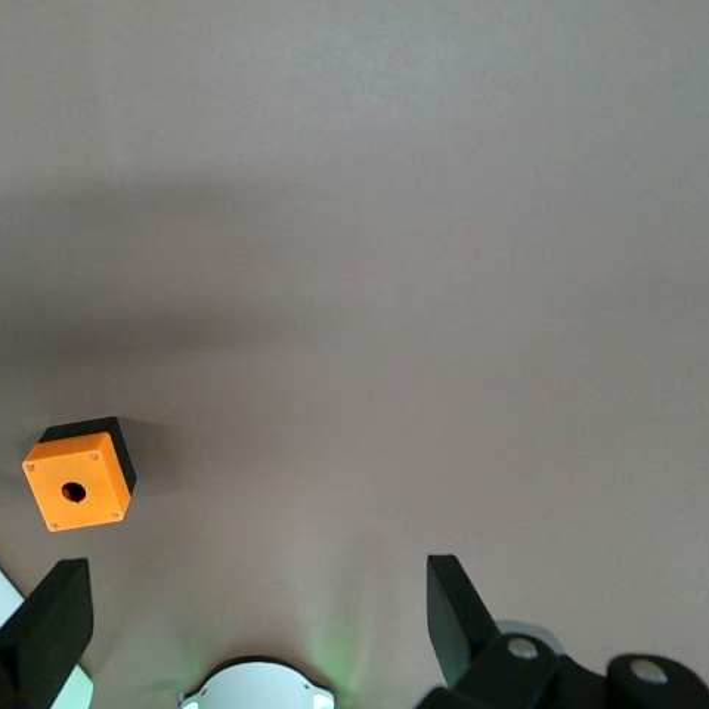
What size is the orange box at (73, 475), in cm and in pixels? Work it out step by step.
True span: about 9.0 cm
Edges: (30, 483), (130, 466)
Apparent span = sqrt((130 - 30)^2 + (483 - 466)^2) = 101 px
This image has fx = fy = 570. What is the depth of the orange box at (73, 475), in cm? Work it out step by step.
Depth = focal length * true span / apparent span = 570 * 9.0 / 101 = 50.8 cm
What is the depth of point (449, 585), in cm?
13.0
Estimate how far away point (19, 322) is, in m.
0.515
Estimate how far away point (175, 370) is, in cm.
53.9
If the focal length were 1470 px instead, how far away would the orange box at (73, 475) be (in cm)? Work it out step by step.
Depth = focal length * true span / apparent span = 1470 * 9.0 / 101 = 131.0 cm
